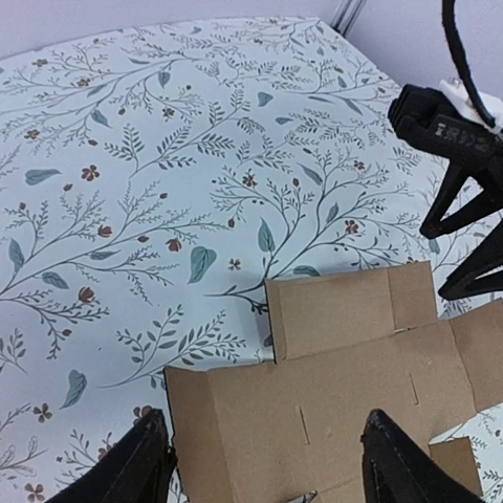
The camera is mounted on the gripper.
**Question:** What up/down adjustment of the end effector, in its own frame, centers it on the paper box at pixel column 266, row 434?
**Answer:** The TCP, moving up or down in the tool frame to center on the paper box at pixel column 266, row 434, needs to go 0.121 meters down.

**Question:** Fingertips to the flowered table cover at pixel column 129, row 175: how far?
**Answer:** About 0.254 meters from the flowered table cover.

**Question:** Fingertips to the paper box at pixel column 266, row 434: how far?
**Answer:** It measures 0.147 meters.

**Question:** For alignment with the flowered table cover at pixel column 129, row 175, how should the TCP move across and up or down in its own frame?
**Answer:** Shift 0.118 meters to the left and 0.021 meters up.

